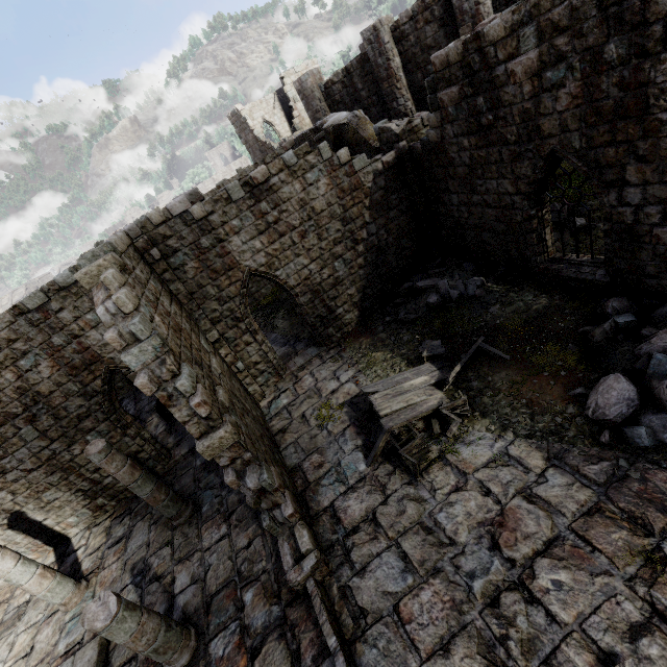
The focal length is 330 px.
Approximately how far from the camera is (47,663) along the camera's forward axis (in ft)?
26.2

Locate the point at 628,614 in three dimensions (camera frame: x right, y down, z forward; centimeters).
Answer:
(392, 372, 442)

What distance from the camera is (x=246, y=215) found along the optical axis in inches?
408

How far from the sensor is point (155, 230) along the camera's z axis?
9633 mm

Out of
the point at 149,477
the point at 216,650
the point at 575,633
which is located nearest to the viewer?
the point at 575,633

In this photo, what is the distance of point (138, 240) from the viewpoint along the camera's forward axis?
9258 mm

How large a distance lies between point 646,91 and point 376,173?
720 centimetres

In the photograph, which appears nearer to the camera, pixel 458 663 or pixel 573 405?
pixel 458 663

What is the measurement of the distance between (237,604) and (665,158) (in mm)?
11734

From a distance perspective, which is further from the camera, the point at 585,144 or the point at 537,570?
the point at 585,144

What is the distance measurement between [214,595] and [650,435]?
9.16 metres

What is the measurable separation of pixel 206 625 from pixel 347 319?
9.57 m

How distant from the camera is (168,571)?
8430 mm

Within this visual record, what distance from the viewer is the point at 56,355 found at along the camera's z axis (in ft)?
31.7

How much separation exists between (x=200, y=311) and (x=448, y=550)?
8.95 metres

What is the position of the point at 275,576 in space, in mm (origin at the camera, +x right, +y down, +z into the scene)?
(-1226, 5159, 7070)

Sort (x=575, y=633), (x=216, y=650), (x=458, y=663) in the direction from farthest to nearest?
(x=216, y=650) > (x=458, y=663) > (x=575, y=633)

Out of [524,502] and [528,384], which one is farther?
[528,384]

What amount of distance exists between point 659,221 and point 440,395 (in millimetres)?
5524

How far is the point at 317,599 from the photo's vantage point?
5.81 m

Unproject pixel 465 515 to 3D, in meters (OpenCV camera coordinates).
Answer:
(2.49, 3.43, 6.29)

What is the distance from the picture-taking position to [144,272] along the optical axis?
27.4 feet

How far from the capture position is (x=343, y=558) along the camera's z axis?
6.72m
